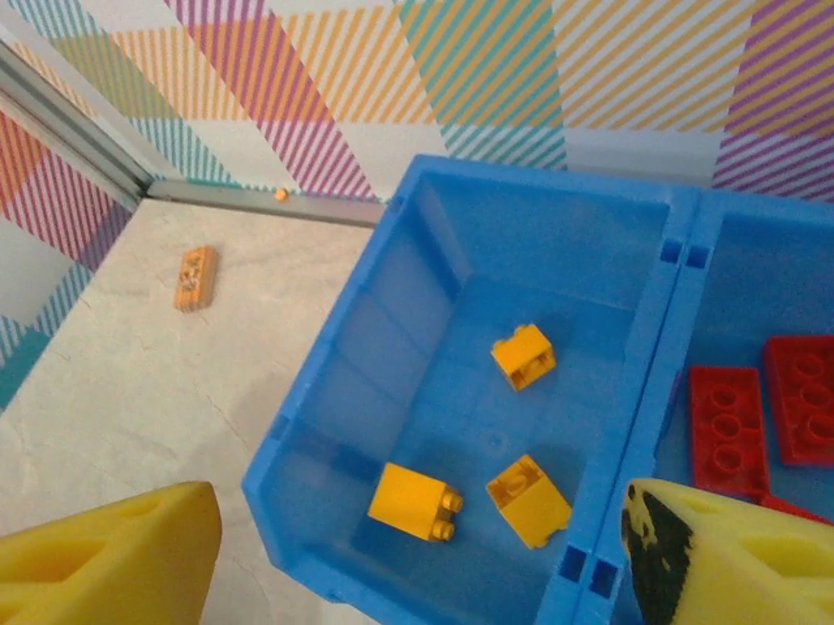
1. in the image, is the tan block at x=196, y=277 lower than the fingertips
Nope.
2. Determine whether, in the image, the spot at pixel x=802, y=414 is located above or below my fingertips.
In the image, the spot at pixel x=802, y=414 is above the fingertips.
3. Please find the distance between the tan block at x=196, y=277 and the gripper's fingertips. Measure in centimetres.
That's about 42.1 centimetres.
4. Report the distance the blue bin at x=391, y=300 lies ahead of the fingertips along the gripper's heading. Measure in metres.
Roughly 0.204 metres ahead of the tips.
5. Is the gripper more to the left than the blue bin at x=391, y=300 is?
Nope.
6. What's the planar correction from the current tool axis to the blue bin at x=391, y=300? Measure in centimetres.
The gripper should go 1.4 centimetres left and 5.2 centimetres down.
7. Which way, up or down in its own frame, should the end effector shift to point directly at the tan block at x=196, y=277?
Move down.
